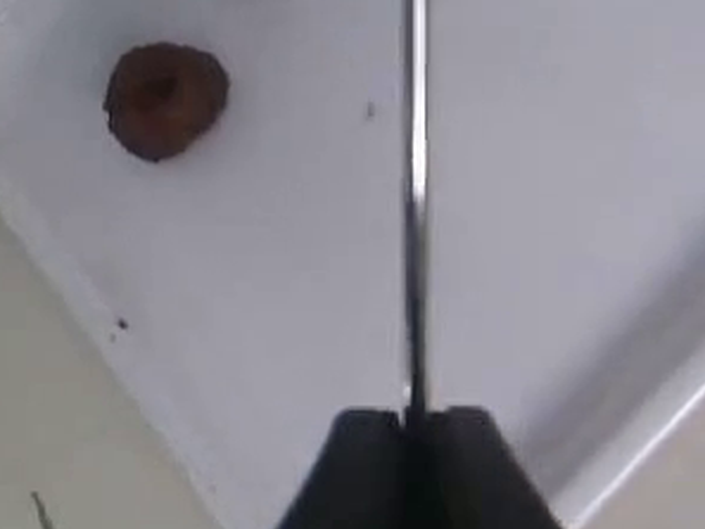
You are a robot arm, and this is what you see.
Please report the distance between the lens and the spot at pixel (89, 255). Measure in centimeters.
27.0 centimeters

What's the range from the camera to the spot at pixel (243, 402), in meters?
0.245 meters

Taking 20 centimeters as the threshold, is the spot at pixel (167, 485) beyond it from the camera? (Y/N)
Y

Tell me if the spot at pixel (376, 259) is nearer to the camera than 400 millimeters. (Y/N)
Y

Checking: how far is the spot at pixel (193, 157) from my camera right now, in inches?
10.4 inches

